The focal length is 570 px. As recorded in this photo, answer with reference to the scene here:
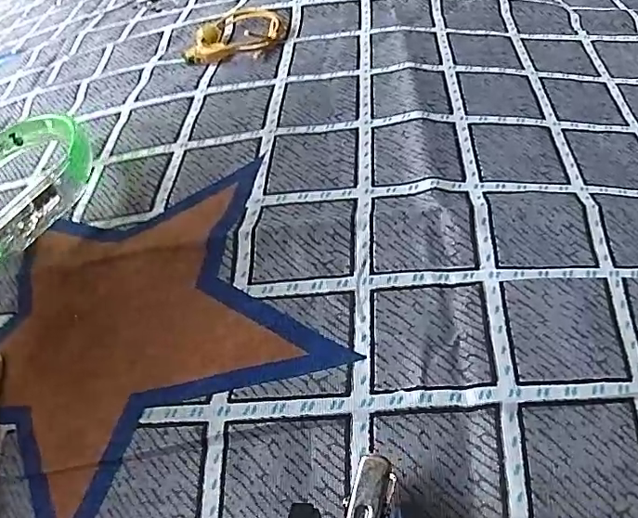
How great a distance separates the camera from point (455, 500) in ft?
0.417

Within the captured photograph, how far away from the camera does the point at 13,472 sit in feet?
0.496

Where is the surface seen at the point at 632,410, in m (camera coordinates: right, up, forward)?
(0.085, -0.038, 0.134)

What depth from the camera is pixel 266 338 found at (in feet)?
0.552

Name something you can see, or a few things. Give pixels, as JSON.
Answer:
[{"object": "bangle", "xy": [22, 201]}]

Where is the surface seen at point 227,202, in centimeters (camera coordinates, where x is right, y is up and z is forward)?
(-3.4, 2.2, 21.2)

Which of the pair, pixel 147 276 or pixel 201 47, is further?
pixel 201 47

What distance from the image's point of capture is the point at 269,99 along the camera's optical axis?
0.256 meters

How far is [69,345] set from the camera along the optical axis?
0.180m

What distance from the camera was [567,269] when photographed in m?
0.168

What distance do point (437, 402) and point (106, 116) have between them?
0.224m

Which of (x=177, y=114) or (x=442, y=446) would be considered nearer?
(x=442, y=446)

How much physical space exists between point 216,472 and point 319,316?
0.056 metres

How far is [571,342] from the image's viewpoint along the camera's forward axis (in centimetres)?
15.0

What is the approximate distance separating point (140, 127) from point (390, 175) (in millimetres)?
128

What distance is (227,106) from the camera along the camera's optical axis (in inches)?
10.19

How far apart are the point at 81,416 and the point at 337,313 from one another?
85 millimetres

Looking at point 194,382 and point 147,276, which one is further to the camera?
point 147,276
